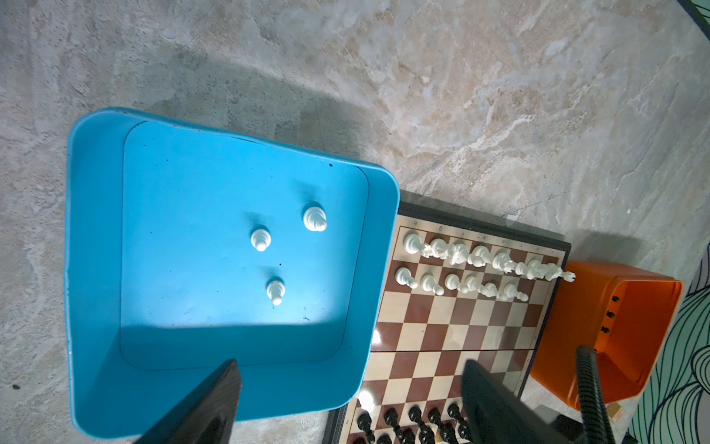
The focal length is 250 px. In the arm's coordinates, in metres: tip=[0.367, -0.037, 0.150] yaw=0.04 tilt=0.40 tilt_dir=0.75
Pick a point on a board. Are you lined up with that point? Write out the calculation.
Board: pixel (432, 332)
Spot straight below the gripper: (299, 257)
Error right in the picture ≈ 0.141 m
Error up in the picture ≈ -0.094 m
Picture right, in the arm's axes = (cos(yaw), sin(yaw)) = (cos(0.04), sin(0.04)) = (0.999, 0.040)
Picture up, in the arm's axes = (-sin(yaw), cos(yaw)) = (-0.040, 0.999)
Move = error right × picture right + error up × picture up = 0.141 × (0.999, 0.040) + (-0.094) × (-0.040, 0.999) = (0.145, -0.088) m
New position = tip + move = (0.367, -0.037) + (0.145, -0.088) = (0.512, -0.125) m
Length of the move = √(0.145² + (-0.088)²) = 0.170 m
Lined up (within 0.02 m)? 0.170 ≥ 0.02, so no
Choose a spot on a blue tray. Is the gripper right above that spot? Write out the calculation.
Blue tray: pixel (173, 188)
Spot straight below the gripper: (299, 257)
Error right in the picture ≈ -0.088 m
Error up in the picture ≈ 0.059 m
Picture right, in the arm's axes = (cos(yaw), sin(yaw)) = (cos(0.04), sin(0.04)) = (0.999, 0.040)
Picture up, in the arm's axes = (-sin(yaw), cos(yaw)) = (-0.040, 0.999)
Move = error right × picture right + error up × picture up = -0.088 × (0.999, 0.040) + 0.059 × (-0.040, 0.999) = (-0.090, 0.055) m
New position = tip + move = (0.367, -0.037) + (-0.090, 0.055) = (0.277, 0.018) m
Length of the move = √((-0.090)² + 0.055²) = 0.105 m
Lined up (within 0.02 m)? 0.105 ≥ 0.02, so no
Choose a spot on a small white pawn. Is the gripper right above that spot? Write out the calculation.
Small white pawn: pixel (403, 276)
Spot straight below the gripper: (299, 257)
Error right in the picture ≈ 0.095 m
Error up in the picture ≈ -0.023 m
Picture right, in the arm's axes = (cos(yaw), sin(yaw)) = (cos(0.04), sin(0.04)) = (0.999, 0.040)
Picture up, in the arm's axes = (-sin(yaw), cos(yaw)) = (-0.040, 0.999)
Move = error right × picture right + error up × picture up = 0.095 × (0.999, 0.040) + (-0.023) × (-0.040, 0.999) = (0.096, -0.019) m
New position = tip + move = (0.367, -0.037) + (0.096, -0.019) = (0.463, -0.056) m
Length of the move = √(0.096² + (-0.019)²) = 0.098 m
Lined up (within 0.02 m)? 0.098 ≥ 0.02, so no
